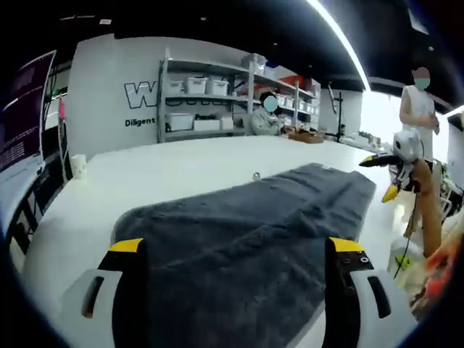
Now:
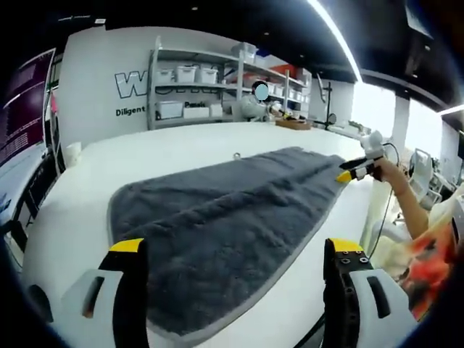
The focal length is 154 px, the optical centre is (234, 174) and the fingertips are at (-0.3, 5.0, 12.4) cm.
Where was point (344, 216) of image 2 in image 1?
[372, 242]
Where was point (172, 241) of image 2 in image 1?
[193, 290]
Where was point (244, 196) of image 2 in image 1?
[274, 230]
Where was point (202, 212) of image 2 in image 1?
[228, 253]
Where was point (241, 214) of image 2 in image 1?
[272, 251]
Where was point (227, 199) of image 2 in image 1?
[255, 236]
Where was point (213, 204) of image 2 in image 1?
[240, 243]
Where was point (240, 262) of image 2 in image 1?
[273, 309]
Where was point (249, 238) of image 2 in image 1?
[282, 281]
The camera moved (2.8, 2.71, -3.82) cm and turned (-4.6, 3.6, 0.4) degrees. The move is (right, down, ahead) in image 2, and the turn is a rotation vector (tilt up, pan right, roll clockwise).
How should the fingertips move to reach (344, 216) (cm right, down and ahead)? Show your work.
Same point in image 1: (372, 242)
Lens distortion: too large to triangulate
Estimated depth ~ 23.2 cm
Right of the camera ~ 21.1 cm
Down from the camera ~ 8.1 cm
From the fingertips = (right, down, depth) - fingertips = (21.1, 8.1, 23.2) - (-0.3, 5.0, 12.4) = (21.4, 3.1, 10.8) cm
Would closing now pinch that exact spot? no
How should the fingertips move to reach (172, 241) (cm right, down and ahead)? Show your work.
Same point in image 1: (193, 290)
Lens distortion: too large to triangulate
Estimated depth ~ 17.2 cm
Right of the camera ~ -8.0 cm
Down from the camera ~ 8.5 cm
From the fingertips = (right, down, depth) - fingertips = (-8.0, 8.5, 17.2) - (-0.3, 5.0, 12.4) = (-7.7, 3.5, 4.8) cm
Would closing now pinch that exact spot? no
